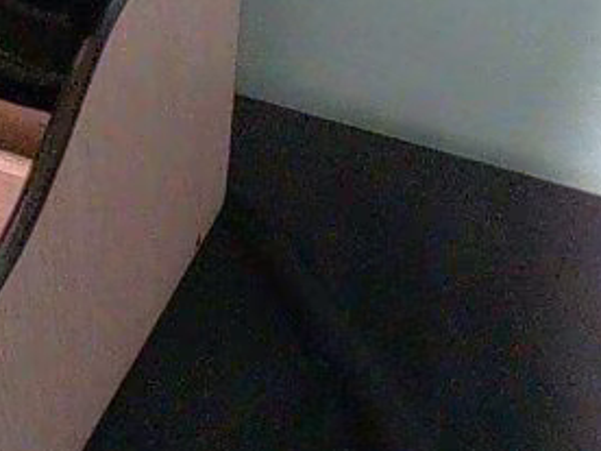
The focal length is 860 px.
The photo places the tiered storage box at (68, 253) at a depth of 21.6 centimetres.
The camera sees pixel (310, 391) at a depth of 29.5 centimetres.
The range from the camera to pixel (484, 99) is 40.4 centimetres.
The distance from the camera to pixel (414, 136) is 42.8 centimetres.
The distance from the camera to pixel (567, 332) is 32.7 centimetres.
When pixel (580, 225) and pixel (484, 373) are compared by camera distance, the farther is pixel (580, 225).
